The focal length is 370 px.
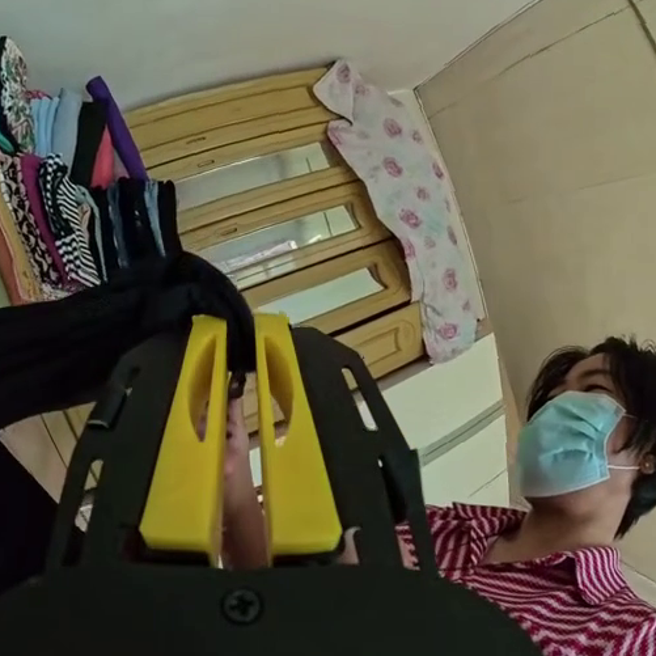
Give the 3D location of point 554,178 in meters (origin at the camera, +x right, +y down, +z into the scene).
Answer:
(1.572, -0.965, 2.179)

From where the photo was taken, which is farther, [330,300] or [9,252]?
[330,300]

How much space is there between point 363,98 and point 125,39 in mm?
1365

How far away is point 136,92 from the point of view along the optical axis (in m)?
1.428

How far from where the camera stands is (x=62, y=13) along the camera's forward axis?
73.5 cm

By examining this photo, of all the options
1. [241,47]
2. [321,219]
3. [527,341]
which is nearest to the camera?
[241,47]

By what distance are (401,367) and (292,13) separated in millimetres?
1986

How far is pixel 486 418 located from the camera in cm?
264.4

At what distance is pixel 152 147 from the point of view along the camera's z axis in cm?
158.8

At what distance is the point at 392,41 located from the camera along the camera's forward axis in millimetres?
1891

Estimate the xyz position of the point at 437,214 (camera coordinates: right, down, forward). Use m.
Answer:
(0.673, -0.664, 2.131)

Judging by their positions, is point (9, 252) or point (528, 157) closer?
point (9, 252)

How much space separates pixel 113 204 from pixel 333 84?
1.472m

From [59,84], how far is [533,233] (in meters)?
2.975

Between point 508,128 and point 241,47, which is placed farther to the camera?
point 508,128

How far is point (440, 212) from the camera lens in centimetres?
214.7

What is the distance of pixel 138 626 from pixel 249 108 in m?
2.130

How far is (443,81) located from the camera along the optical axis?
258.4 centimetres

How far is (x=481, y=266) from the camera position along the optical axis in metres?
2.995

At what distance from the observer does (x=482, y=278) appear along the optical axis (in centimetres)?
300.6

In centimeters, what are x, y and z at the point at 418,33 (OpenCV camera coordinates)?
(66.7, -179.9, 187.4)

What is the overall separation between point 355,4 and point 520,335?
2552 millimetres

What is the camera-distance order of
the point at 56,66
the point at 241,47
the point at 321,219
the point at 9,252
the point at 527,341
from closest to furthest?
the point at 9,252
the point at 56,66
the point at 241,47
the point at 321,219
the point at 527,341
